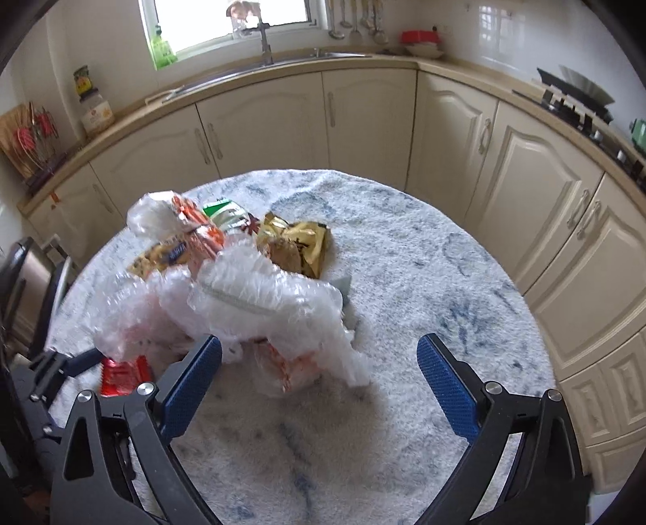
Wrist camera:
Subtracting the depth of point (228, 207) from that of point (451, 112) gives forty-seven centimetres.
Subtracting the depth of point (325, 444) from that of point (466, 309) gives four centimetres.
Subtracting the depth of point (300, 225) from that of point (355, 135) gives sixty-nine centimetres.
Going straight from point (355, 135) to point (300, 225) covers eighty-six centimetres.
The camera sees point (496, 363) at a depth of fourteen centimetres.
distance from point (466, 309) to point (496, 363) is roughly five centimetres
